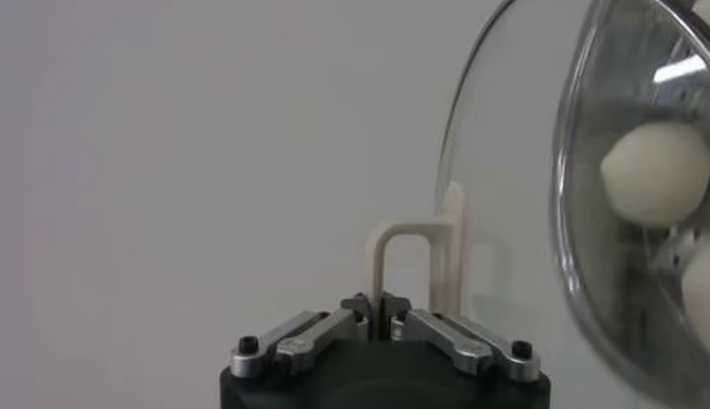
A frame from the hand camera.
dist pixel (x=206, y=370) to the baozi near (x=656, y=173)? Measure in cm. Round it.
55cm.
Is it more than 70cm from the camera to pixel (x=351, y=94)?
No.
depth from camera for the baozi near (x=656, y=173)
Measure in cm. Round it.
28cm.
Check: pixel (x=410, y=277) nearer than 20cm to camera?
No.
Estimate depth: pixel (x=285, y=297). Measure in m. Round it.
0.56m.
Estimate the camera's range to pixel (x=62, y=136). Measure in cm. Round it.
56cm.
